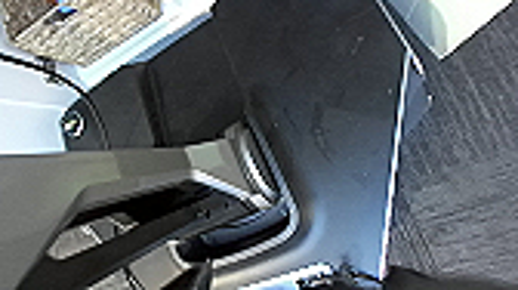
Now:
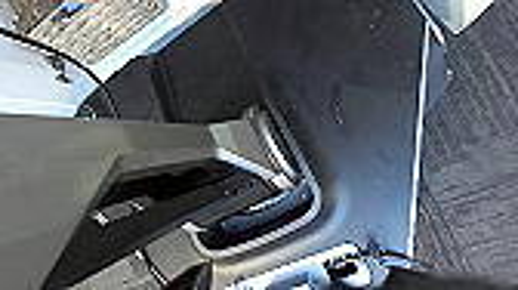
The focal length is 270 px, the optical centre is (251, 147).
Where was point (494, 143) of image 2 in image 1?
[473, 166]
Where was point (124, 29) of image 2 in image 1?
[117, 34]
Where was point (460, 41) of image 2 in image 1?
[445, 66]
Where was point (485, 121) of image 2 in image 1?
[466, 146]
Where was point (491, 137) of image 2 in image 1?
[471, 160]
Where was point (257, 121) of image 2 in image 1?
[237, 140]
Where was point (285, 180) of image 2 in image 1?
[262, 200]
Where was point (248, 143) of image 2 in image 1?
[225, 163]
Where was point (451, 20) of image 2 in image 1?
[436, 44]
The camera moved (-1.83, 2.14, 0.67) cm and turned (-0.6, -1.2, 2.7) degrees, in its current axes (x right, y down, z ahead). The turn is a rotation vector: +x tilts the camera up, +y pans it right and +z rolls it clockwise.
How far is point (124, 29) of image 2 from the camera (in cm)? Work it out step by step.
Same point in image 1: (117, 34)
Lens distortion: small
With the camera's turn undone = (117, 34) rotated by (0.6, 1.2, -2.7) degrees = (118, 38)
Shift in y = 38 - 29 = 9 px, too small to triangulate
Depth ≈ 70.8 cm
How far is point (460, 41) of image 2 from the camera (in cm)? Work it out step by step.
Same point in image 1: (445, 66)
Lens distortion: small
With the camera's turn undone = (445, 66) rotated by (0.6, 1.2, -2.7) degrees = (450, 52)
Shift in y = 52 - 41 = 11 px
Pixels from centre = 52 - 147 = -95 px
Depth = (focal length × move down - pixels from centre × move ahead) / shift = (270 × 2.14 - (-95) × 0.67) / 11 = (577.8 - (-63.65)) / 11 = 641.45 / 11 = 58.3 cm
